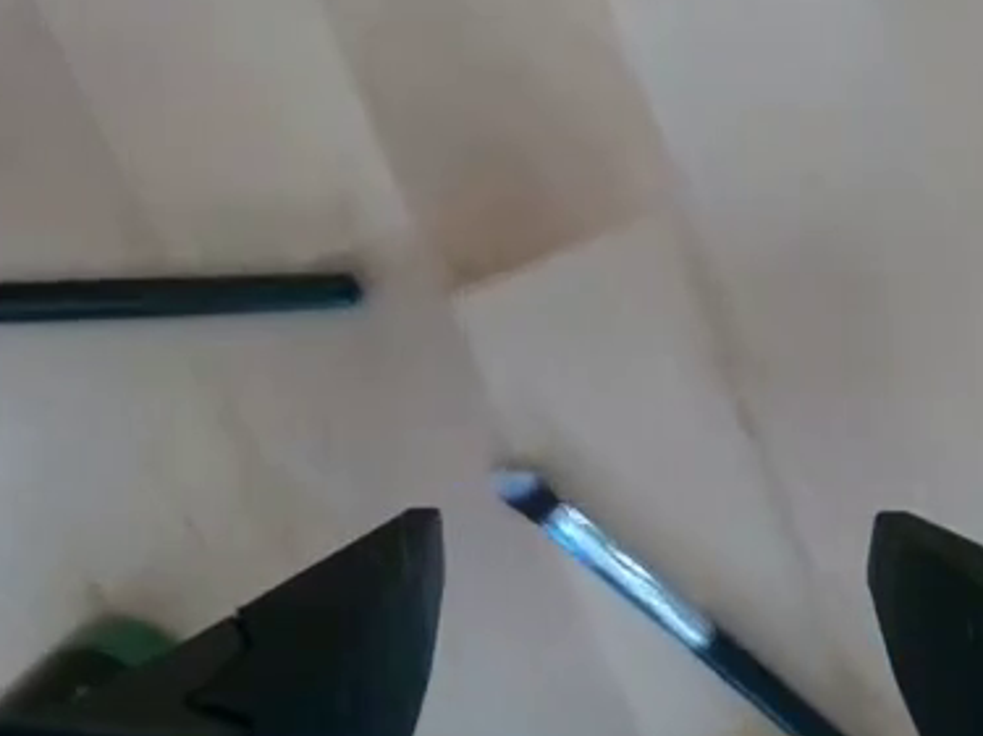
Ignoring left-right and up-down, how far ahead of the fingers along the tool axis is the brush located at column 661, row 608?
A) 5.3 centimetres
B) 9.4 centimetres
A
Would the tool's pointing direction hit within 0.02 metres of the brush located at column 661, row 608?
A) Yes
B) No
B
